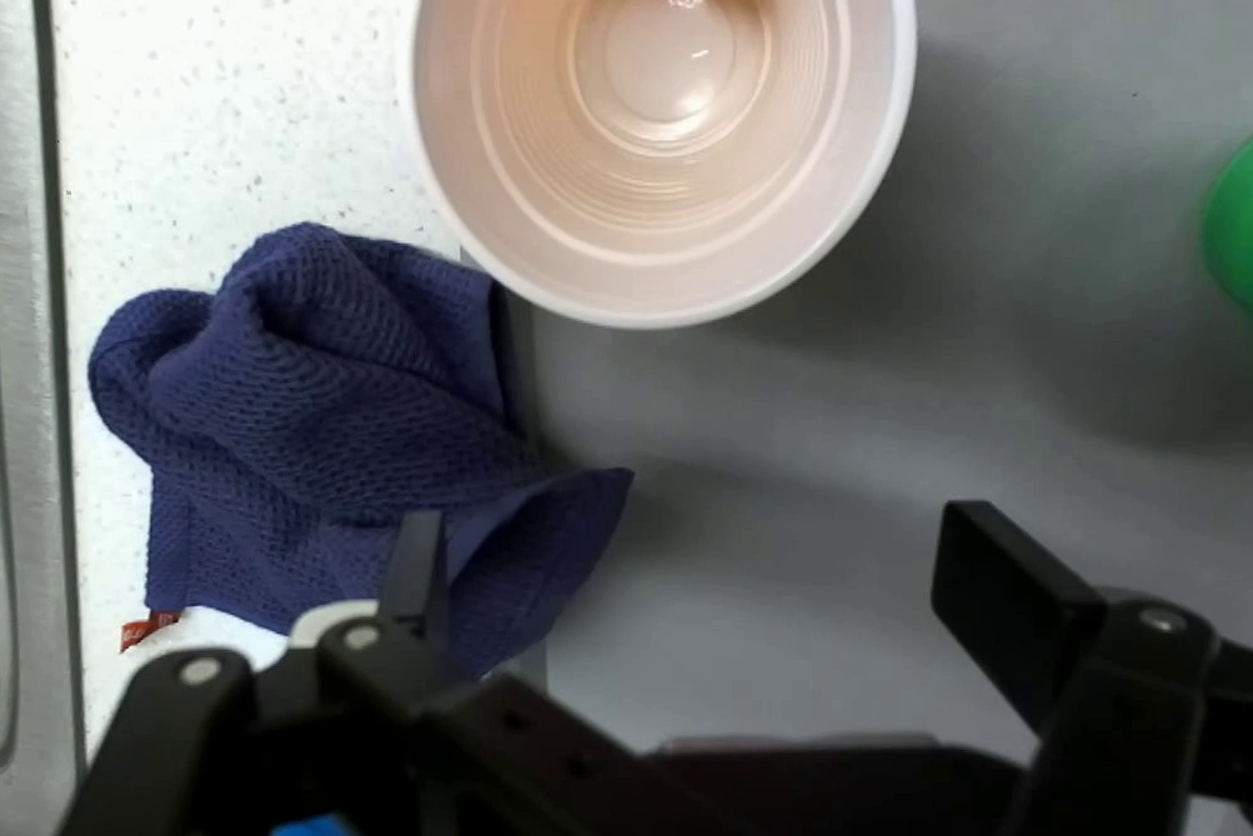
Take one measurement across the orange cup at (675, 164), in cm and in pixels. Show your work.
Real size ~ 8.6 cm
Endpoints: (429, 164), (887, 164)
Apparent size = 887 - 429 = 458 px
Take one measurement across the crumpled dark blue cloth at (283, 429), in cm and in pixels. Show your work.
Real size ~ 18.8 cm
Endpoints: (92, 394), (627, 493)
Apparent size = sqrt((627 - 92)**2 + (493 - 394)**2) = 544 px
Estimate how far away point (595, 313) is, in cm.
18.4
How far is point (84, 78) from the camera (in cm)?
30.9
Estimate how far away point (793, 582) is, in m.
0.342
